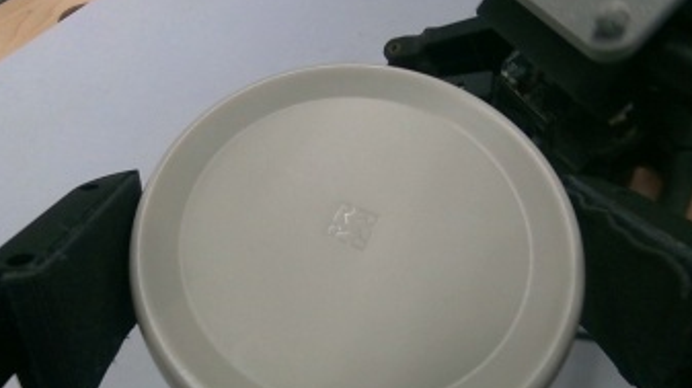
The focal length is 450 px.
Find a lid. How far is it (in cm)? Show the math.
Location: (358, 261)
Opposite edges: (134, 269), (582, 269)
Size in the image = 582 - 134 = 448 px
Actual size ≈ 7.7 cm
Distance = focal length * actual size / size in the image = 450 * 7.7 / 448 = 7.7 cm
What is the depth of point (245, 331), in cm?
7.5
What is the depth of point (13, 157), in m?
0.303
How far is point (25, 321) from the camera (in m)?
0.064
